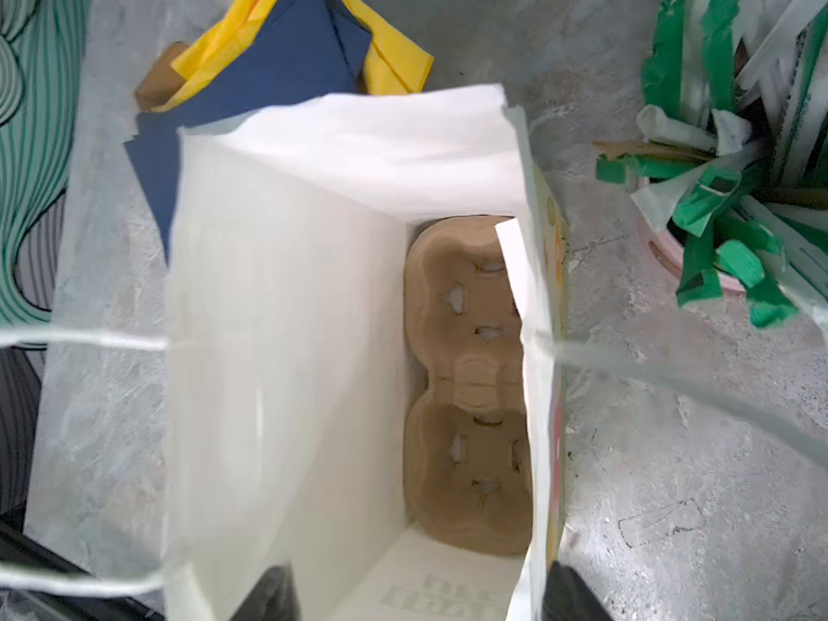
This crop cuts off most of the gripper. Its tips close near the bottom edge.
Lining my fingers up with the brown cup carrier @ (469, 482) takes a sideways move of 4.1 centimetres right.
Along the gripper's pointing direction, the brown cup carrier @ (469, 482) lies ahead of the fingertips by 21.4 centimetres.
